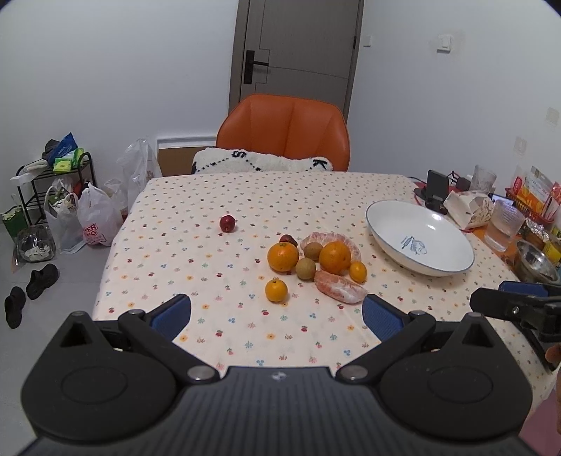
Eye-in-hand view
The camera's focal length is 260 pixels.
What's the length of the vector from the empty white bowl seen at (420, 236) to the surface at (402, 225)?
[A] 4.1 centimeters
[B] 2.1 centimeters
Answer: A
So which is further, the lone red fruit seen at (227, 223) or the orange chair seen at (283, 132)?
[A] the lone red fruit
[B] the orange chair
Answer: B
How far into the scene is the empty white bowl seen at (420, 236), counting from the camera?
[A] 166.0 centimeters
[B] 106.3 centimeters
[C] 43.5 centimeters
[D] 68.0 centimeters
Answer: C
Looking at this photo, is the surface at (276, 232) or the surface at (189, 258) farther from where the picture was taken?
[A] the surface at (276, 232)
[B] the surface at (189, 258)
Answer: A
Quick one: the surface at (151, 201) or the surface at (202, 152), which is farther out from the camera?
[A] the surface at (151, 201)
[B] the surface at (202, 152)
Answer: B
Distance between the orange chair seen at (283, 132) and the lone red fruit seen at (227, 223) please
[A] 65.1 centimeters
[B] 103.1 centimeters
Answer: A
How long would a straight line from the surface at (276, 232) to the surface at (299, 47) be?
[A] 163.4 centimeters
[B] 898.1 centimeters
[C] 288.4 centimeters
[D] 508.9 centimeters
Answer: A
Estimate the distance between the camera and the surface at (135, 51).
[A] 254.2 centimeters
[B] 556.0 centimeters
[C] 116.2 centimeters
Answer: C
